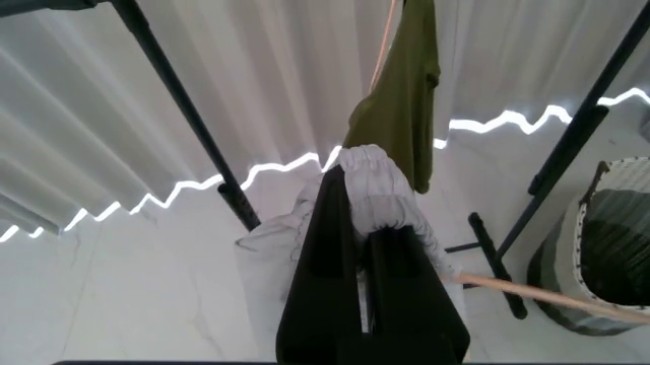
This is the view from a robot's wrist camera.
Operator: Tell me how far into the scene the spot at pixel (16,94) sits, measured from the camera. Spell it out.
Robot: One hundred ten centimetres.
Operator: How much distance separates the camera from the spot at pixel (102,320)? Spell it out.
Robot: One hundred thirty-two centimetres.
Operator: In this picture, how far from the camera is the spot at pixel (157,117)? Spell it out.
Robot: One hundred twenty-nine centimetres.
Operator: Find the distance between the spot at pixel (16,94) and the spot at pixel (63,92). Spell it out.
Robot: Fourteen centimetres.
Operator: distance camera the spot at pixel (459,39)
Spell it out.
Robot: One hundred twenty centimetres.
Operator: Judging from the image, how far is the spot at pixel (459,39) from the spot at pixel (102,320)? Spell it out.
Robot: One hundred seventy-eight centimetres.
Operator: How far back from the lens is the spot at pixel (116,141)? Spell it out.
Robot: One hundred thirty-three centimetres.
